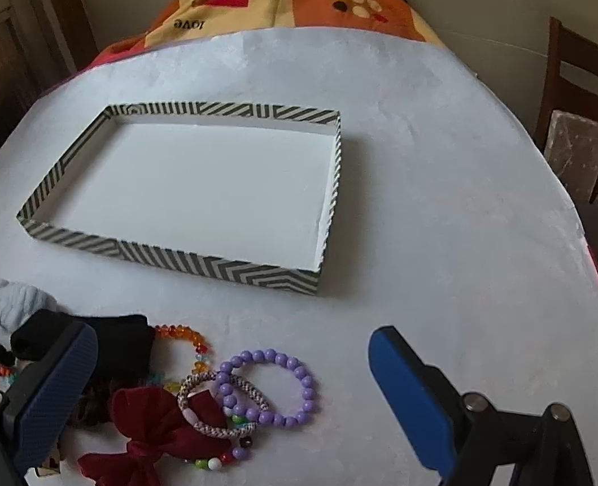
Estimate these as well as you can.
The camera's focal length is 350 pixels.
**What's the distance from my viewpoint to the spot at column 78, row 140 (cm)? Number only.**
37.0

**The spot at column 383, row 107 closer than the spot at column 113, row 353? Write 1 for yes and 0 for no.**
0

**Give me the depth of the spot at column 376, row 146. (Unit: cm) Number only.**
41.3

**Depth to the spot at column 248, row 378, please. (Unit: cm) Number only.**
24.4

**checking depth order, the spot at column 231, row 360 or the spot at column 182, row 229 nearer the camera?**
spot at column 231, row 360

